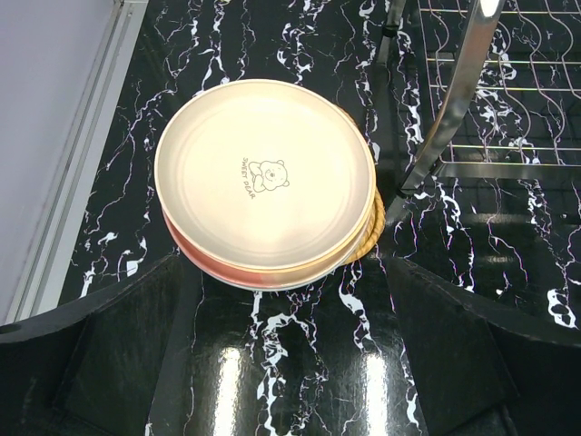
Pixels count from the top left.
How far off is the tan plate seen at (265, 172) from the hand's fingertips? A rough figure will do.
21 centimeters

